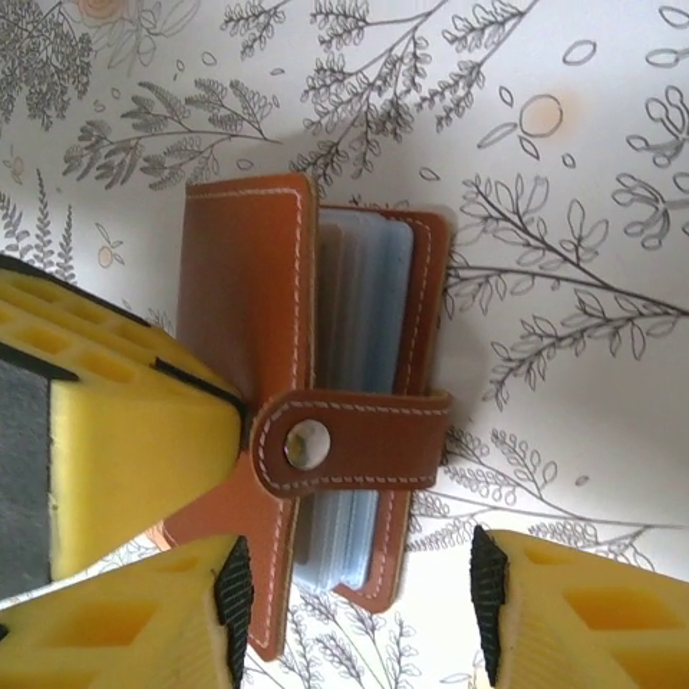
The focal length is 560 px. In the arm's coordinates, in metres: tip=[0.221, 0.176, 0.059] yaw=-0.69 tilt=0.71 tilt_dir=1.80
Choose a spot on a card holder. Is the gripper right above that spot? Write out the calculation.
Card holder: at (246, 294)
Spot straight below the gripper: (474, 485)
Error right in the picture ≈ -0.038 m
Error up in the picture ≈ 0.046 m
Picture right, in the arm's axes = (cos(yaw), sin(yaw)) = (cos(-0.69), sin(-0.69)) = (0.771, -0.637)
Picture up, in the arm's axes = (-sin(yaw), cos(yaw)) = (0.637, 0.771)
Move = error right × picture right + error up × picture up = -0.038 × (0.771, -0.637) + 0.046 × (0.637, 0.771) = (0.000, 0.060) m
Goal = tip + move = (0.221, 0.176) + (0.000, 0.060) = (0.221, 0.236) m
Distance to move = √(0.000² + 0.060²) = 0.060 m
Lined up (within 0.02 m)? 0.060 ≥ 0.02, so no
